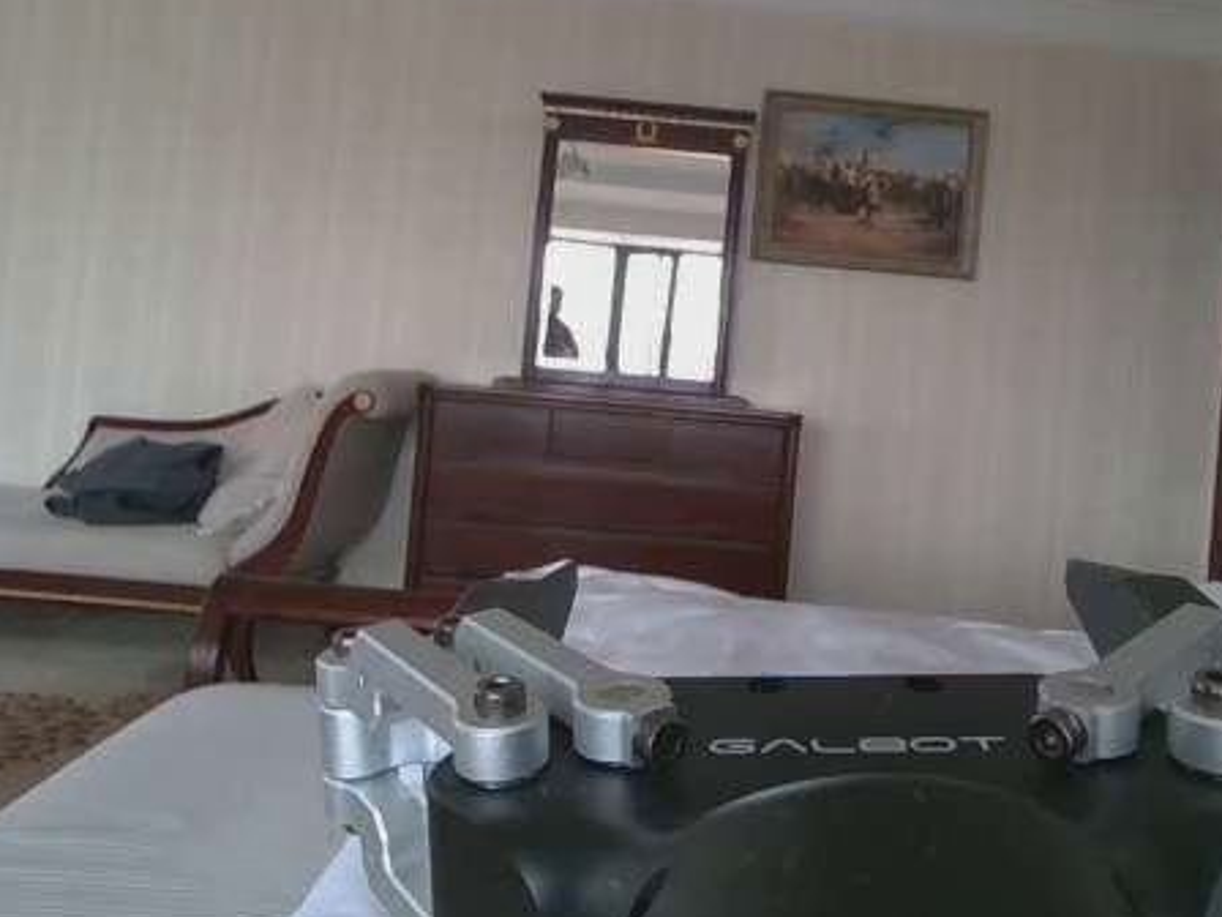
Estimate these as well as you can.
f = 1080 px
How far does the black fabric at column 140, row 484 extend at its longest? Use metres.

0.44 metres

